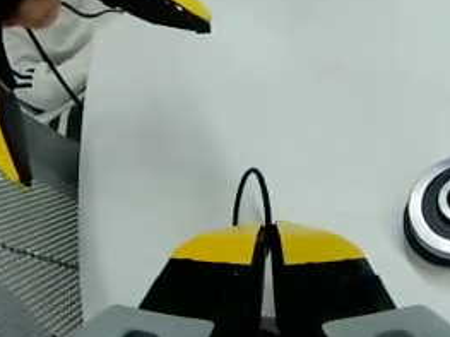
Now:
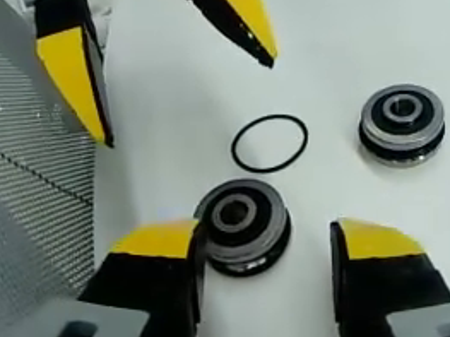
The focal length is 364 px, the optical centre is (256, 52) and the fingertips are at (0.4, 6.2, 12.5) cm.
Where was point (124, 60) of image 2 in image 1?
[101, 107]
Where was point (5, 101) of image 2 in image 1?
out of view
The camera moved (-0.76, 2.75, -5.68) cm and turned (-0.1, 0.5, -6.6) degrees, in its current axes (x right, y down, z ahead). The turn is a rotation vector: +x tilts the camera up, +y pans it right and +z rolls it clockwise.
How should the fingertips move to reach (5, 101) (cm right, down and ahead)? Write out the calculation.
Same point in image 1: out of view, so can't triangulate
Estimated depth ≈ 22.1 cm
Right of the camera ≈ -18.6 cm
Down from the camera ≈ 3.7 cm
From the fingertips = (right, down, depth) - fingertips = (-18.6, 3.7, 22.1) - (0.4, 6.2, 12.5) = (-19.0, -2.5, 9.6) cm
Would the fingertips close on that exact spot? no
